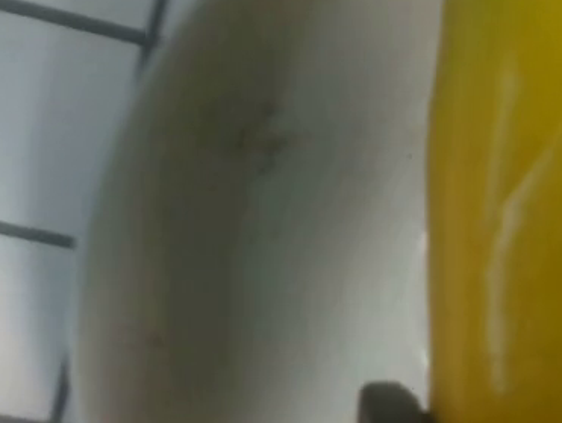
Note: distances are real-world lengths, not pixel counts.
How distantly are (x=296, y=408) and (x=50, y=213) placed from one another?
2.45 inches

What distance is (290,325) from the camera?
179mm

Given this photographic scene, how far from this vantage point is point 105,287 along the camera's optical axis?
0.167m

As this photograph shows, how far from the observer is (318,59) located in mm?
167

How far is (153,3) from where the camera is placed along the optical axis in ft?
0.540

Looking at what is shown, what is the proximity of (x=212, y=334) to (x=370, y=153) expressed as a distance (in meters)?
0.046

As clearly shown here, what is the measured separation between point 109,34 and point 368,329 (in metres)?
0.074

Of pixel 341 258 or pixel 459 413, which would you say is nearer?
pixel 459 413

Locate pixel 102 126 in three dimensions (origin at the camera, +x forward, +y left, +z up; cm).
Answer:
(16.7, 3.3, 1.5)

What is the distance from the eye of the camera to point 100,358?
0.169m

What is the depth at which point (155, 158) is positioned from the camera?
0.164 meters

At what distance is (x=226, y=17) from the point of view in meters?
0.162

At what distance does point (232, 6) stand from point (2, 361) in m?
0.081

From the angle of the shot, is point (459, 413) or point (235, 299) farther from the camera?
point (235, 299)

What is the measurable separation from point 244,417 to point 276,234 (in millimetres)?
39

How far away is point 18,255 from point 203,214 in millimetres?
37

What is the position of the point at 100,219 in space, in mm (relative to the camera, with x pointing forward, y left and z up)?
(162, 32, -1)

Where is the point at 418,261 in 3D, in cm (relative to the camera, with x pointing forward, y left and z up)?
(17.9, -2.6, -1.0)

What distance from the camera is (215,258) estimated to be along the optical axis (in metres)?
0.173

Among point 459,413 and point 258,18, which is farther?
point 258,18

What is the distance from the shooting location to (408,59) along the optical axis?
6.66 inches
